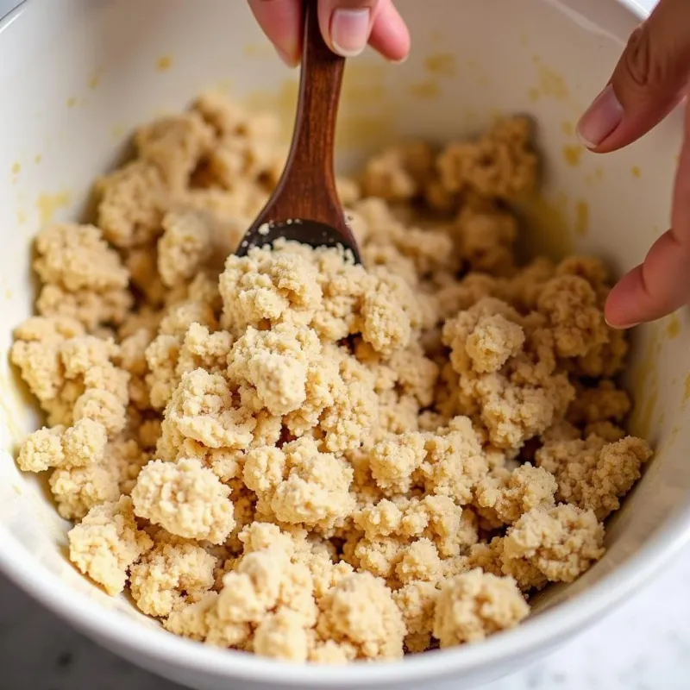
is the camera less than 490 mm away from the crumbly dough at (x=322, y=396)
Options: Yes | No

Yes

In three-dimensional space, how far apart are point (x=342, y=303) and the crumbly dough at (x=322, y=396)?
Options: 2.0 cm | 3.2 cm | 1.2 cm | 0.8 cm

3.2 cm

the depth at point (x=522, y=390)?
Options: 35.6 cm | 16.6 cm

35.6 cm

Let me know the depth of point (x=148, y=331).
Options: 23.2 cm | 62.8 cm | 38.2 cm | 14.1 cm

38.2 cm

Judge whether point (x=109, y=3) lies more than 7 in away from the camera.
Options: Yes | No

Yes

